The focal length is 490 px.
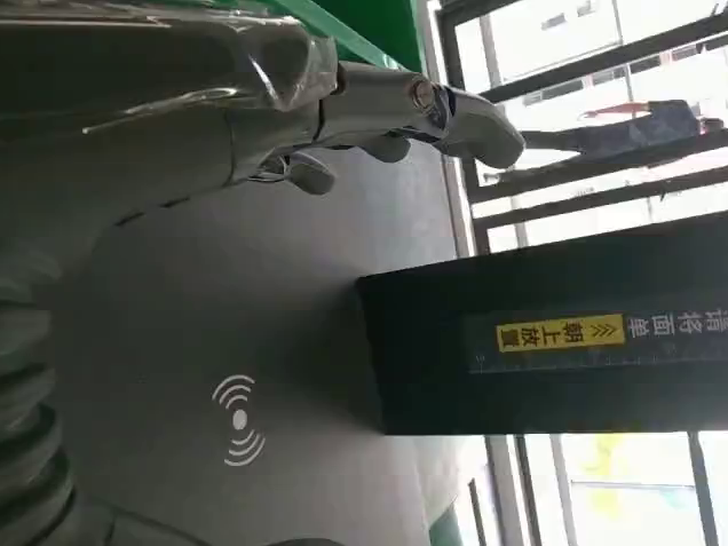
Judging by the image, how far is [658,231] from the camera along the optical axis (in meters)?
0.222

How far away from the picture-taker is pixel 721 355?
205 millimetres

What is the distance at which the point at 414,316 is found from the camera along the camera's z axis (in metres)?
0.297

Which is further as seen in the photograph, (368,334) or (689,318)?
(368,334)

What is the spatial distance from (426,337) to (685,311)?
137 millimetres

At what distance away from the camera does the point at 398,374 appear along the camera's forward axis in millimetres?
303

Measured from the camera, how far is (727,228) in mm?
204

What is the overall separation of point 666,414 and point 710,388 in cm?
2.3

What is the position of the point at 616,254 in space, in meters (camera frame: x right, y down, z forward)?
(0.124, -0.009, 0.232)

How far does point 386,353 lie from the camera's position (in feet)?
1.012

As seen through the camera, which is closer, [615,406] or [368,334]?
[615,406]

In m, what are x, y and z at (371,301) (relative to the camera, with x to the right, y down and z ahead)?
(0.005, 0.019, 0.318)

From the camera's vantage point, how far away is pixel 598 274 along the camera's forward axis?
0.776ft

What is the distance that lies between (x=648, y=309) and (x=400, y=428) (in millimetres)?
159

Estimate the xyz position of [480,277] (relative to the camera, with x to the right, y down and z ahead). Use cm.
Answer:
(6.5, 0.3, 27.2)

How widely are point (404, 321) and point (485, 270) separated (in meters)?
0.061

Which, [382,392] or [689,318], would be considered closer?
[689,318]

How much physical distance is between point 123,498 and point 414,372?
17.4 cm

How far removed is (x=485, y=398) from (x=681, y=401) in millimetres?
97

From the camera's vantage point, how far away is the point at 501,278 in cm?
26.5

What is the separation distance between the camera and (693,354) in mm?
211
